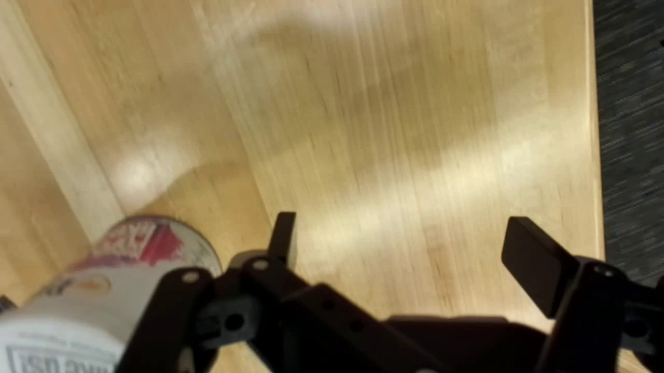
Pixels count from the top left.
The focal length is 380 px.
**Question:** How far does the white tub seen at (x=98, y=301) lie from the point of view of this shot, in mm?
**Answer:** About 146 millimetres

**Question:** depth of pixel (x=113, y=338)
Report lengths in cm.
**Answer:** About 13.6 centimetres

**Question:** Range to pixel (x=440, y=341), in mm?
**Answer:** About 89 millimetres

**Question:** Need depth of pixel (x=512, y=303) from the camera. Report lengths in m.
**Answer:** About 0.231 metres

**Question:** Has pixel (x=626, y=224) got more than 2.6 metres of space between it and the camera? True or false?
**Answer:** False

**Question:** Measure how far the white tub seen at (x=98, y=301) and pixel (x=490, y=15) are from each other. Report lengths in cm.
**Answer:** About 20.9 centimetres

